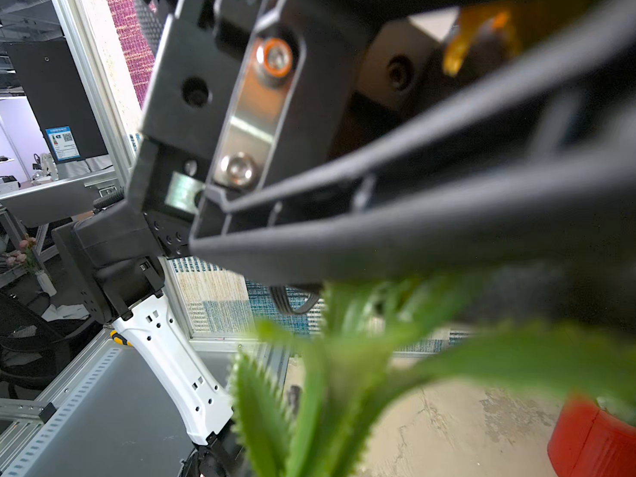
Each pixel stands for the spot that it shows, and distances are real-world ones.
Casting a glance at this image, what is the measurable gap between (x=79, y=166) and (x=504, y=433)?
1069 millimetres

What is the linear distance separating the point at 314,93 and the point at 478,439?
2.038 feet

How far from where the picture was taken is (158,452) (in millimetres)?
501

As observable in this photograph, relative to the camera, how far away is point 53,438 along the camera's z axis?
530 mm

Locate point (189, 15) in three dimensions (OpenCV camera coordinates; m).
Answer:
(-0.033, -0.052, 0.070)

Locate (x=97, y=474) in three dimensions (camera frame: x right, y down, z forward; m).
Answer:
(-0.396, 0.394, 0.471)

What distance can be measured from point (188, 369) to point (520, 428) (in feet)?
1.792

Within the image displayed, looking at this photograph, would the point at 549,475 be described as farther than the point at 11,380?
No

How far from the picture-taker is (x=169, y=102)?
0.072 metres

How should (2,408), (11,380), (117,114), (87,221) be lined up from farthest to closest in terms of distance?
(11,380), (2,408), (117,114), (87,221)

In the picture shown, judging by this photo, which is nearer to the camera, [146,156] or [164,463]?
[146,156]

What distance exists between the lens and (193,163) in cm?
8.0

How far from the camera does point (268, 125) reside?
64 mm

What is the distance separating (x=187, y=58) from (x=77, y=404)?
83.1 cm

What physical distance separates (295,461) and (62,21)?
729 mm

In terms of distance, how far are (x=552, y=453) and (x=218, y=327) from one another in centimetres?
68.6

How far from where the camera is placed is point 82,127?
63.1 cm

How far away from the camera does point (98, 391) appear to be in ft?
2.035

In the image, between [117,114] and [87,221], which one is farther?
[117,114]

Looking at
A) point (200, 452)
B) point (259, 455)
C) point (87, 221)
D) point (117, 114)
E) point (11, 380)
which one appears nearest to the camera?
point (259, 455)

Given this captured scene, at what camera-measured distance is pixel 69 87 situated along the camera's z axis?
1.946ft

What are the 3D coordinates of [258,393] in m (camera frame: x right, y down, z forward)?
(-0.017, 0.041, 0.080)

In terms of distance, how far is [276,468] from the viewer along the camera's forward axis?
6.7cm
